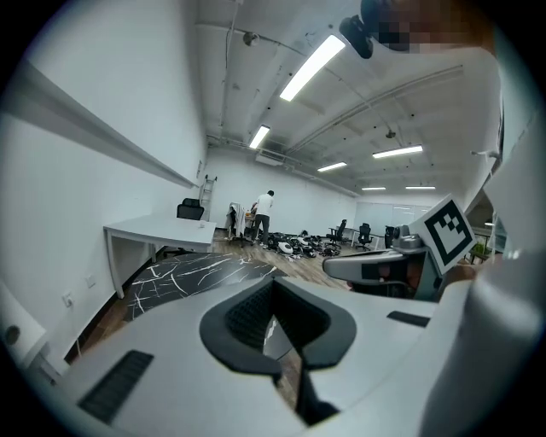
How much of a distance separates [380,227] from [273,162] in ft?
18.07

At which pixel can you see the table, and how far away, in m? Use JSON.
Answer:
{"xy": [188, 272], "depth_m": 0.557}

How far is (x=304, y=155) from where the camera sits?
476.8 cm

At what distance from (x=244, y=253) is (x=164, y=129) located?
267.1cm

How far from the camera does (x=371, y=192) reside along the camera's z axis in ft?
18.47

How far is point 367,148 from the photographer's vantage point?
344.5cm

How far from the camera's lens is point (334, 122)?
253.7 centimetres

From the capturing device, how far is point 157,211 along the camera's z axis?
1.63 m

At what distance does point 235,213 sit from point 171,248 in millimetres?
1586

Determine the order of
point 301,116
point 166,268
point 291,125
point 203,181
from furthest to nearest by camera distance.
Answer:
point 203,181
point 291,125
point 301,116
point 166,268

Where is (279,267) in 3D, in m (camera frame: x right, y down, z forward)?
(0.144, 0.999, 2.397)

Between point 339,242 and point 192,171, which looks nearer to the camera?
point 192,171

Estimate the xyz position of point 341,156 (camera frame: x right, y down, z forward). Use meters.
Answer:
(2.700, -2.318, 4.370)

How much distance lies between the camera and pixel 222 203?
14.580 ft

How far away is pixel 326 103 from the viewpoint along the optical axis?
208.2 cm

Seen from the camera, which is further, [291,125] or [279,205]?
[279,205]

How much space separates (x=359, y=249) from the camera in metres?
4.60

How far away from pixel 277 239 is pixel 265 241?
60.9 cm
